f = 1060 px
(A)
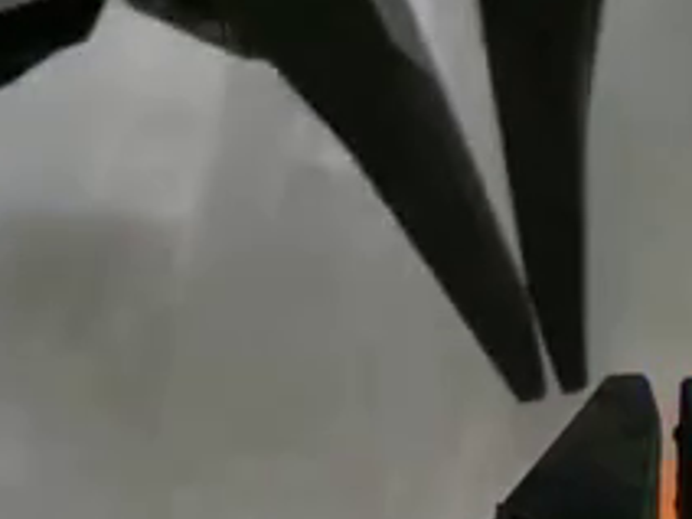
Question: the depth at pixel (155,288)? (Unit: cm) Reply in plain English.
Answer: Depth: 20.0 cm.

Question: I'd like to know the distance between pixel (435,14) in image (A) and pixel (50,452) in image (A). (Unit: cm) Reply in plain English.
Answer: Around 13.1 cm, point to point.

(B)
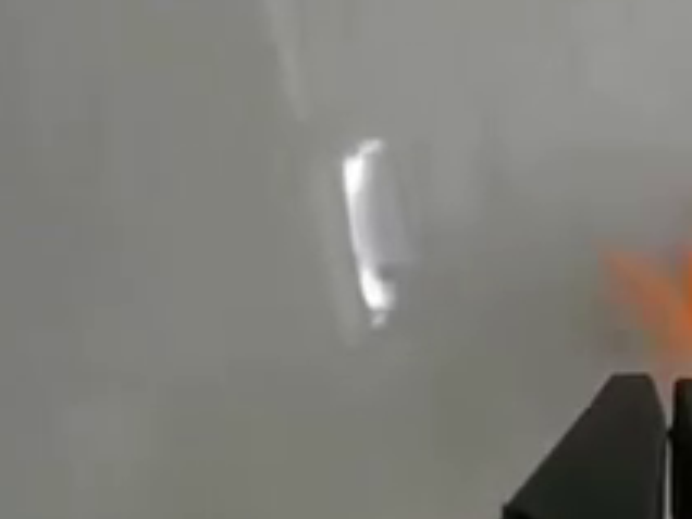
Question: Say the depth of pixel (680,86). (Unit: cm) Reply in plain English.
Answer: Approximately 15.2 cm.

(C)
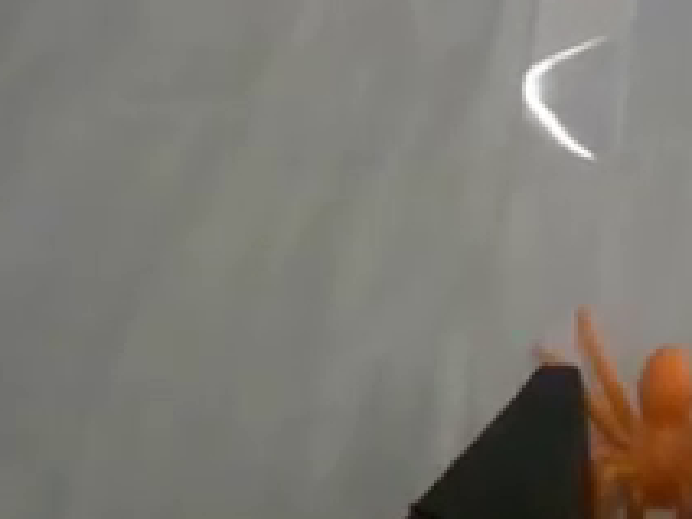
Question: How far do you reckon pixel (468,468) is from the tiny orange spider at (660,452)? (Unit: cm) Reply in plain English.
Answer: Estimated: 3.1 cm.

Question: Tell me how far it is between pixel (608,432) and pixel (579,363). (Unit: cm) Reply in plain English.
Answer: Roughly 0.8 cm.

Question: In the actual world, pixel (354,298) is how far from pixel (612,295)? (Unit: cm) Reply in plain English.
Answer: It comes to 2.8 cm.

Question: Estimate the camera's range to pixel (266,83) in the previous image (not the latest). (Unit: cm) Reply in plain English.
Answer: About 16.2 cm.

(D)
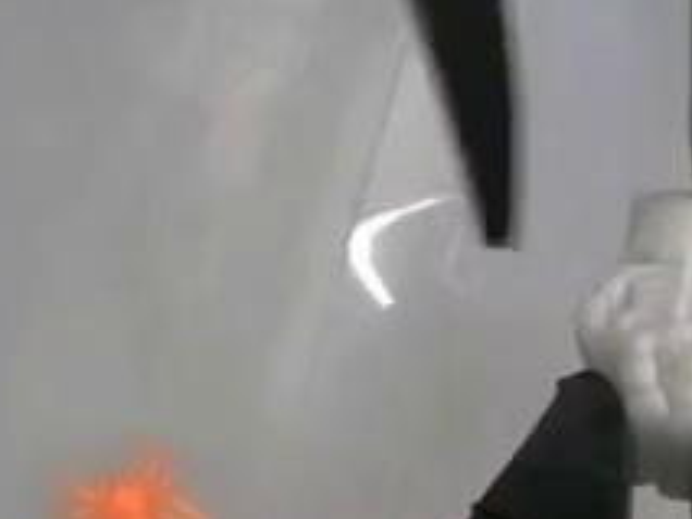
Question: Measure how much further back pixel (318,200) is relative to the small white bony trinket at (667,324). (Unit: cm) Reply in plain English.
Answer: Depth difference is 17.7 cm.

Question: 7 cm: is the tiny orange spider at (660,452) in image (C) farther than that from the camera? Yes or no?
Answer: Yes

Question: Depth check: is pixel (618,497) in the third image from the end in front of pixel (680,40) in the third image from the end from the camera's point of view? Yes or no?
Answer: Yes

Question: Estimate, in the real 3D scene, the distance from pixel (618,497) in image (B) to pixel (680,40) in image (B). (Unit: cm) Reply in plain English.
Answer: Around 9.6 cm, point to point.

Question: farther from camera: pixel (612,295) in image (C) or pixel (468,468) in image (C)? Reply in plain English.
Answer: My answer is pixel (612,295) in image (C).

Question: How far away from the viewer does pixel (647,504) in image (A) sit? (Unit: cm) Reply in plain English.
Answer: Roughly 7.5 cm.

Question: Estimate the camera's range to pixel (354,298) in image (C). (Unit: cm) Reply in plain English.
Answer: Approximately 11.9 cm.

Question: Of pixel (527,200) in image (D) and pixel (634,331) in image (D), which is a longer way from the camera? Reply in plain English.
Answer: The farther one is pixel (527,200) in image (D).

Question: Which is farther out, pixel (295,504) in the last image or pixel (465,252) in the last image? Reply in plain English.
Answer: The more distant is pixel (465,252) in the last image.

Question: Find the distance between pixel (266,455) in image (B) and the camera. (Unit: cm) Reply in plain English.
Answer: About 16.0 cm from the camera.

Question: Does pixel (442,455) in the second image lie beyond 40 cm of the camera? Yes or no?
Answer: No

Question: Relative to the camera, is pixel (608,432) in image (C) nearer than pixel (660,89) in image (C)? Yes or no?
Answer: Yes

